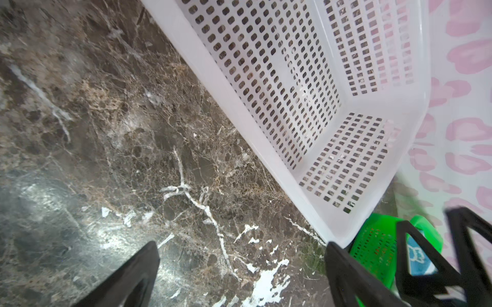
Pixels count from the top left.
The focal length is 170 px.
fingertip-to-white basket at 266,79 lateral offset (centimeters; positive means right): 3.9
forward gap from the fingertips along the gripper's pointing direction to the white basket at 266,79 (centimeters): 18.9
vertical fingertip jog to the white basket at 266,79 in wrist frame (centimeters; count down as positive): -6.7
